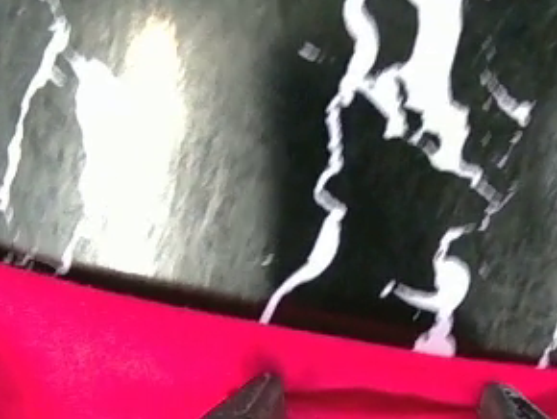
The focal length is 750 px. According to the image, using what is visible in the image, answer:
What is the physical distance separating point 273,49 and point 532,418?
2.97 inches

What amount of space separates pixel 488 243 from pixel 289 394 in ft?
0.162

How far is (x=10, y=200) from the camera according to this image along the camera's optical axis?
14.6cm

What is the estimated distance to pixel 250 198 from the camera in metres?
0.141

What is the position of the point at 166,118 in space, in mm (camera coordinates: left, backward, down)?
(19, -138, -15)

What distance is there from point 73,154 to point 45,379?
1.72 inches

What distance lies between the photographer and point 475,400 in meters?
0.144

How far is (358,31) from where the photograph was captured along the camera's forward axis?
13.0cm

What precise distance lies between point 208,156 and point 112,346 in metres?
0.040

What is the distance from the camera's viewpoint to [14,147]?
5.62 inches

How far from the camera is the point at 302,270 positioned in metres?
0.144

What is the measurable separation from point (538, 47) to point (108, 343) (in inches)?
3.72

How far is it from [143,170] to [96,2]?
2.8 centimetres

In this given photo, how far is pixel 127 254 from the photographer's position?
5.78 inches

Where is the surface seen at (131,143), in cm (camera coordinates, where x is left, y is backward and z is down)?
(2.5, -14.0, -1.1)

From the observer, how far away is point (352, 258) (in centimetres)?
14.2

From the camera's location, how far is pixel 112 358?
0.145 meters

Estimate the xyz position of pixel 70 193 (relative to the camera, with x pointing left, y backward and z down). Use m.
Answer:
(0.037, -0.144, -0.002)
